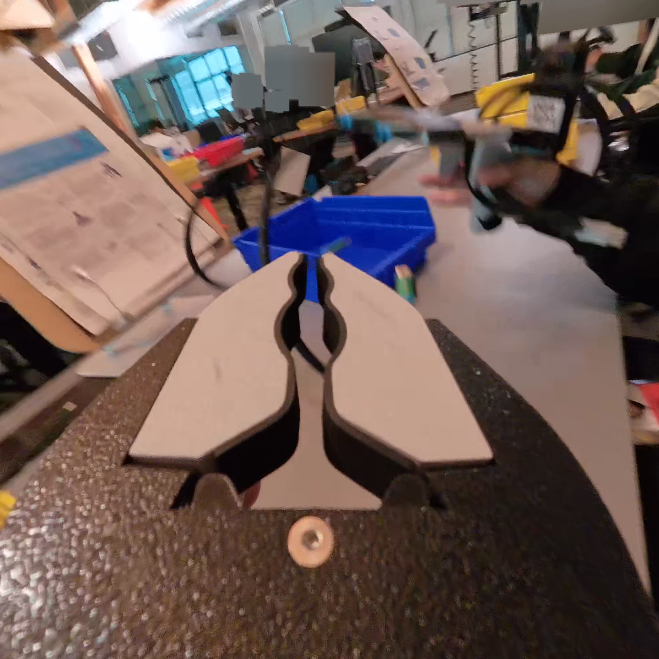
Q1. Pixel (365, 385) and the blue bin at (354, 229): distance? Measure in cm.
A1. 65.8 centimeters.

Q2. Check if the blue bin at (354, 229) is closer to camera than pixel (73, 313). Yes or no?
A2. No.

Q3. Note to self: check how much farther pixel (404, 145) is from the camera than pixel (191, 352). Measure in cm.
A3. 136.8 centimeters.

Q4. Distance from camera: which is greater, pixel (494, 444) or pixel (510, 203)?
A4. Pixel (510, 203).

